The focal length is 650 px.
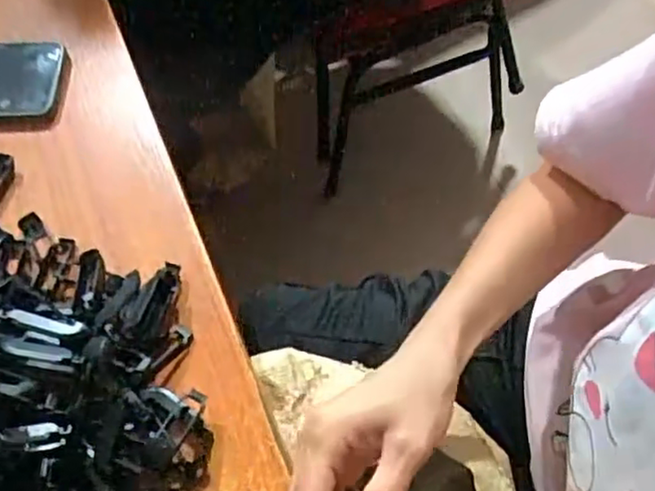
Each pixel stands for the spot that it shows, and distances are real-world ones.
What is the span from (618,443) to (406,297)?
10.16 inches

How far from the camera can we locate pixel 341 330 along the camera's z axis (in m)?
0.571

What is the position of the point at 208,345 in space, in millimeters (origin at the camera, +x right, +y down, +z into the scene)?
(-82, 70, 449)

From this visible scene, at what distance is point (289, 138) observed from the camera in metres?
1.084

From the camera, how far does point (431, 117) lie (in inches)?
43.69

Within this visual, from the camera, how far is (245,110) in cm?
102.3

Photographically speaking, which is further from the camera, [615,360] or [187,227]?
[187,227]

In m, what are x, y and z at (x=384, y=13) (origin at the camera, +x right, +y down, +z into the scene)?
(0.078, -0.315, 0.904)

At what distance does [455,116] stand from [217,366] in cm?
80.5

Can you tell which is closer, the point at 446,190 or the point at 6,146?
the point at 6,146

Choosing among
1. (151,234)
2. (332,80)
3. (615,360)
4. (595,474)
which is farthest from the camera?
(332,80)

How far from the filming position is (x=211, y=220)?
1.188 metres

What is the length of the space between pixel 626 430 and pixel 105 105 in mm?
458

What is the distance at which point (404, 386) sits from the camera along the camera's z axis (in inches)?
12.71

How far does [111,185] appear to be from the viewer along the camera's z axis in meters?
0.518

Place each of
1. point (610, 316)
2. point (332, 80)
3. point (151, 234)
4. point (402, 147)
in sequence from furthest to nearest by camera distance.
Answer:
1. point (402, 147)
2. point (332, 80)
3. point (151, 234)
4. point (610, 316)

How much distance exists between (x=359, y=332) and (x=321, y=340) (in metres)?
0.035

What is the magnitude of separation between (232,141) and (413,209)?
1.232 feet

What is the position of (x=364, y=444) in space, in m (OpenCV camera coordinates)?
(0.018, 0.096, 0.307)

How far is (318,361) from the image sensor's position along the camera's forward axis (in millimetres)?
512

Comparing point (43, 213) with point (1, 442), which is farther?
point (43, 213)

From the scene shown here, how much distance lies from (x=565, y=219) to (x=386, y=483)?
0.202 metres

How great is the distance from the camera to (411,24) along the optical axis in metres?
0.934
